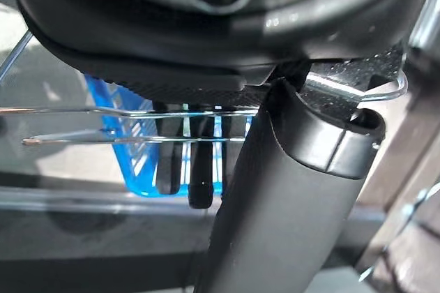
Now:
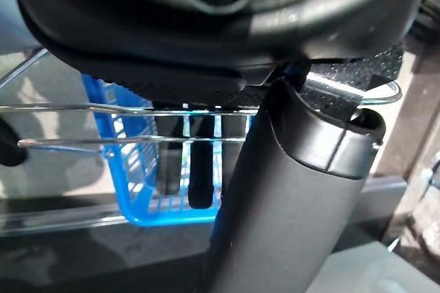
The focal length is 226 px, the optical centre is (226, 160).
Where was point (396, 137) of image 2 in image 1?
[381, 171]
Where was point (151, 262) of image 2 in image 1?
[116, 257]
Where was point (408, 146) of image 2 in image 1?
[392, 180]
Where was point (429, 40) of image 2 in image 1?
[427, 80]
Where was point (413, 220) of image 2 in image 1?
[388, 252]
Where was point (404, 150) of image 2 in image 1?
[388, 182]
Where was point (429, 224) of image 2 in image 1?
[403, 259]
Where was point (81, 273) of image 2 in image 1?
[44, 258]
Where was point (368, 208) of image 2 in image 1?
[344, 234]
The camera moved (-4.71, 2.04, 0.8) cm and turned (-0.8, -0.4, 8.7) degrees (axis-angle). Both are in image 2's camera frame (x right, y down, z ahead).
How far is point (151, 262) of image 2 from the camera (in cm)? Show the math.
Match in image 1: (116, 257)
Lens distortion: small
Corrected for the turn = (116, 257) rotated by (0.8, 0.4, -8.7) degrees = (134, 268)
Disparity in x = 134 − 151 = -17 px
Pixels from centre = 134 − 226 = -92 px
Depth = (focal length × move right − pixels from centre × move ahead) ÷ disparity = (226 × (-4.71) − (-92) × 0.8) ÷ (-17) = (-1064.46 − (-73.6)) ÷ (-17) = -990.86 ÷ (-17) = 58.3 cm
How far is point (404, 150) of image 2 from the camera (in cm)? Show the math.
Match in image 1: (388, 182)
Lens distortion: small
Corrected for the turn = (388, 182) rotated by (0.8, 0.4, -8.7) degrees = (392, 154)
Disparity in x = 392 − 404 = -12 px
Pixels from centre = 392 − 226 = 166 px
Depth = (focal length × move right − pixels from centre × move ahead) ÷ disparity = (226 × (-4.71) − 166 × 0.8) ÷ (-12) = (-1064.46 − 132.8) ÷ (-12) = -1197.26 ÷ (-12) = 99.8 cm
